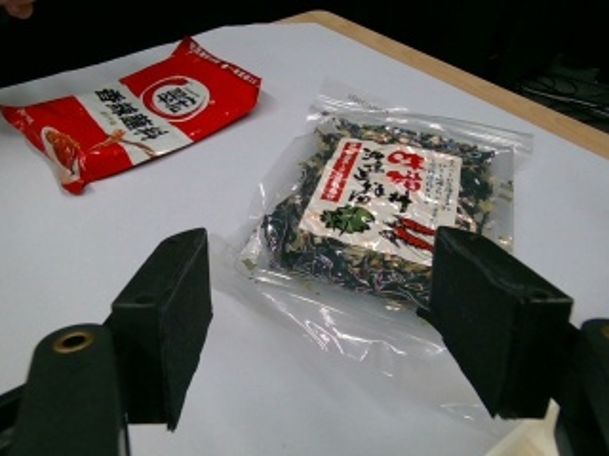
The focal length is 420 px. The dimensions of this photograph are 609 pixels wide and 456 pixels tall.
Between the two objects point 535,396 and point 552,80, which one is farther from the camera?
point 552,80

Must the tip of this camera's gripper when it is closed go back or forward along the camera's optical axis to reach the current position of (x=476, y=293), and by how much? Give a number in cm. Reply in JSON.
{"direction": "back", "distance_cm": 3.0}

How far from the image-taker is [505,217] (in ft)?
0.963

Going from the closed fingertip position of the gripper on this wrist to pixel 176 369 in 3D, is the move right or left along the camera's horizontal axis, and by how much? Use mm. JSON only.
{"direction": "left", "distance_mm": 27}

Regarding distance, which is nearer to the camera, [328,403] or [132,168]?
[328,403]

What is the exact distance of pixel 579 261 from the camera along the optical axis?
283mm

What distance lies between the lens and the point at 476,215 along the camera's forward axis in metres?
0.292

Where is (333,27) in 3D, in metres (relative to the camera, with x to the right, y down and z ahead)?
(0.042, -0.289, 0.595)

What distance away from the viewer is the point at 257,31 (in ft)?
1.811

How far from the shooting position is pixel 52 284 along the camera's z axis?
0.871 ft

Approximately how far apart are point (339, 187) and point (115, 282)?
169mm

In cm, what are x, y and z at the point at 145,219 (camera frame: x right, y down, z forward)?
(-12.0, -0.6, 30.7)

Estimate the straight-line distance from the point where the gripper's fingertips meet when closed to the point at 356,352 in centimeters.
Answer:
14.0

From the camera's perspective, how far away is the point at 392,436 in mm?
205

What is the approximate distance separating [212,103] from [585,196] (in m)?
0.335

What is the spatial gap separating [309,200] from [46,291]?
7.28 inches

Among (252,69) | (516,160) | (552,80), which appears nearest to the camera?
(516,160)

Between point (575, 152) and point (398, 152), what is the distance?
16.1 centimetres

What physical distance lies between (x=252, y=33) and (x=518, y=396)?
56.6 cm

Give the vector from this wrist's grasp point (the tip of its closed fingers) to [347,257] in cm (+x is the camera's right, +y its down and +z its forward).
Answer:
(2.3, 1.2, 15.0)

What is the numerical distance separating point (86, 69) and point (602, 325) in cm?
54.7

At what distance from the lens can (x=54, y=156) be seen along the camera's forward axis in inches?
13.19

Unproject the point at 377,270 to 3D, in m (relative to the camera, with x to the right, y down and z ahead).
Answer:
(0.045, 0.026, 0.258)

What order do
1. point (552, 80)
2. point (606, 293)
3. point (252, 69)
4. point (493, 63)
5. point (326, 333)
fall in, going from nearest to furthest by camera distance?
point (326, 333) → point (606, 293) → point (252, 69) → point (493, 63) → point (552, 80)

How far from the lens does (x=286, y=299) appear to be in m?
0.258

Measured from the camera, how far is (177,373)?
2.92 inches

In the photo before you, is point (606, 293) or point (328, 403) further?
point (606, 293)
